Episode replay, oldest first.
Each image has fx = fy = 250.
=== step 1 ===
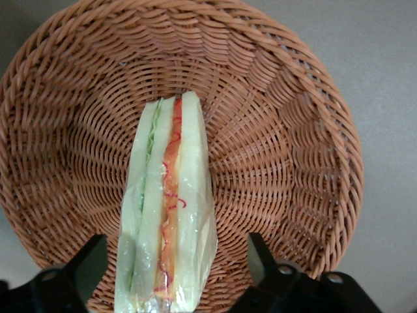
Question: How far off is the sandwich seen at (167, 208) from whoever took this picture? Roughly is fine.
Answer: about 15 cm

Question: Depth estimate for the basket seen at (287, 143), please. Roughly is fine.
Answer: about 22 cm

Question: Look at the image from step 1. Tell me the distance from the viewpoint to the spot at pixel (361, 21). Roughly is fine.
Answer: about 20 cm

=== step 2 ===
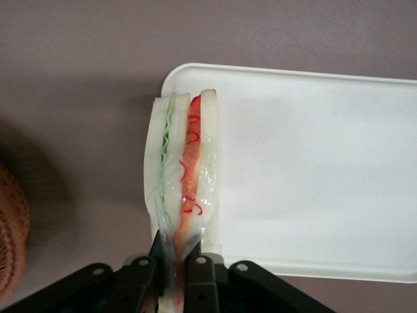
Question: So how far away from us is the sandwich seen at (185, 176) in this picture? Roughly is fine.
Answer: about 15 cm

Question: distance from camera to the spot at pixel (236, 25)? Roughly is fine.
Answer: about 25 cm

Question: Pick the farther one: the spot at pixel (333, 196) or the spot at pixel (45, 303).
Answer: the spot at pixel (333, 196)

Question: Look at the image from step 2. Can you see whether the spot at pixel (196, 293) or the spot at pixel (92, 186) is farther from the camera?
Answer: the spot at pixel (92, 186)

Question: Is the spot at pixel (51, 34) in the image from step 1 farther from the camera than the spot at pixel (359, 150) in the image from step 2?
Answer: nope

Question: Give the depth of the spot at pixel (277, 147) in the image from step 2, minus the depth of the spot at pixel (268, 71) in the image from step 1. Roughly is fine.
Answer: 12 cm

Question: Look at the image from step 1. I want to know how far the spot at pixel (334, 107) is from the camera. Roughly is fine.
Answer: about 16 cm

